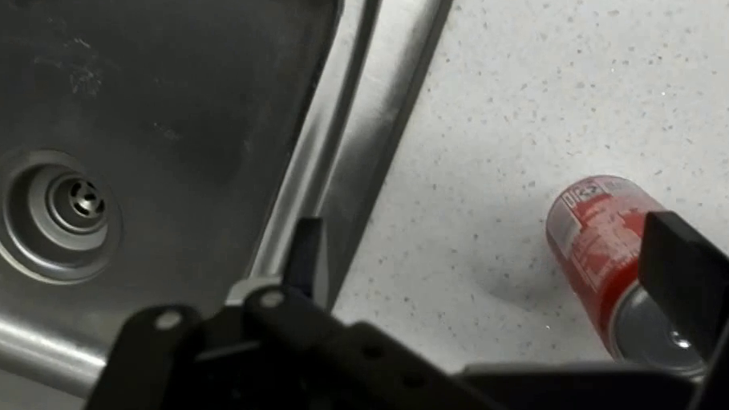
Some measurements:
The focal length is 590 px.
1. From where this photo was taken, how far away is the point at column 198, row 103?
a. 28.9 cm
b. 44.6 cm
b.
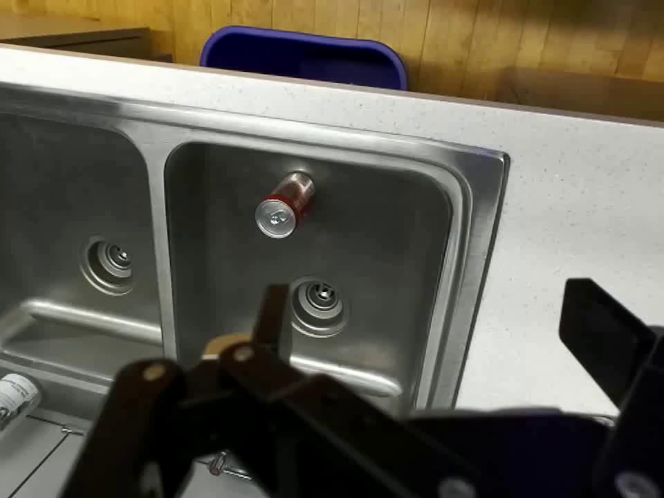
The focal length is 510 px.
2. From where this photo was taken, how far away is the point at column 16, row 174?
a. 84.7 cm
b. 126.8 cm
a.
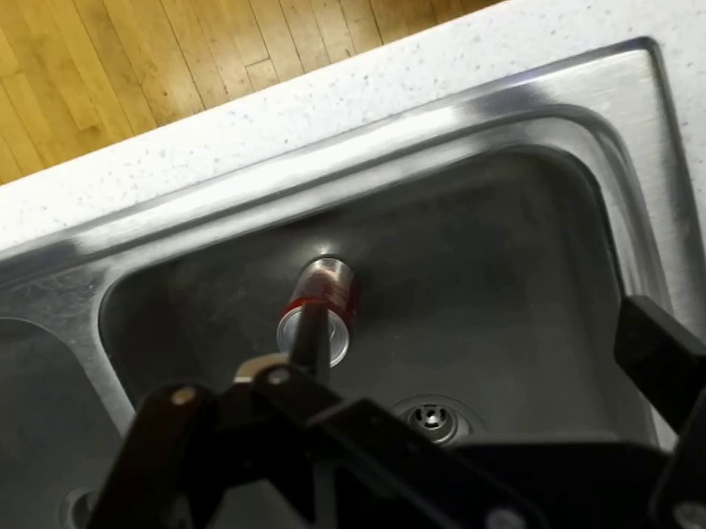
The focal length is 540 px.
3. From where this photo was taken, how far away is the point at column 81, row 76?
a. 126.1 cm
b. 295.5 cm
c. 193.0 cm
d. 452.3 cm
a.
